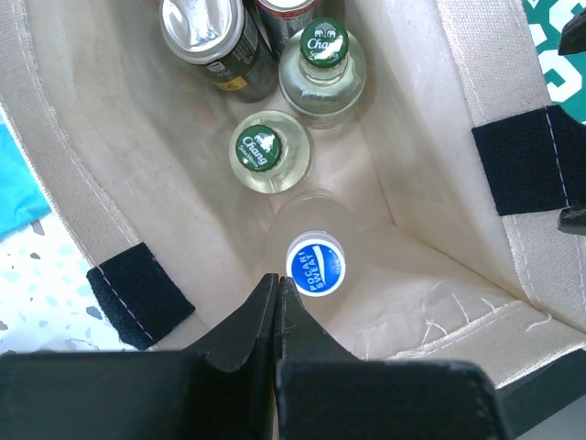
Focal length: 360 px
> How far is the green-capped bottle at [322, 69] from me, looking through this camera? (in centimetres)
20.4 cm
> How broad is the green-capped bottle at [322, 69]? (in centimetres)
6.2 cm
